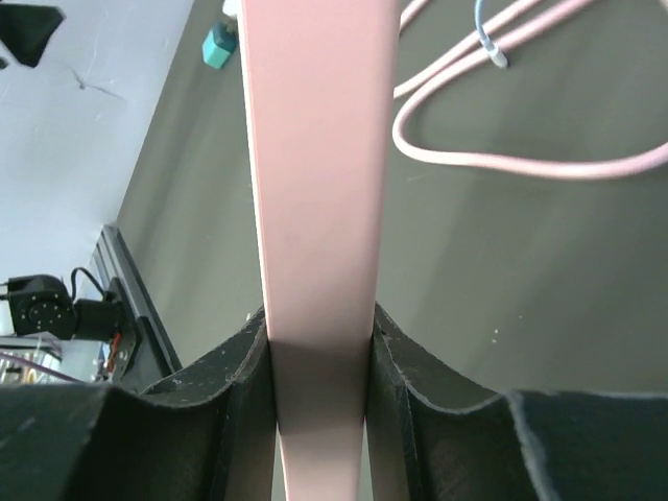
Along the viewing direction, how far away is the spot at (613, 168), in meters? Somewhere near 0.191 m.
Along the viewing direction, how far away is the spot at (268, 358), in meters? Somewhere near 0.092 m.
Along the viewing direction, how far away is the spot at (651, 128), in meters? Somewhere near 0.185 m.
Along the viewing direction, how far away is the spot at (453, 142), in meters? Somewhere near 0.262 m.
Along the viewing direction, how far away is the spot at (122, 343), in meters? Somewhere near 0.604 m.
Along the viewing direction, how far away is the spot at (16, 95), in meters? Somewhere near 0.707 m.
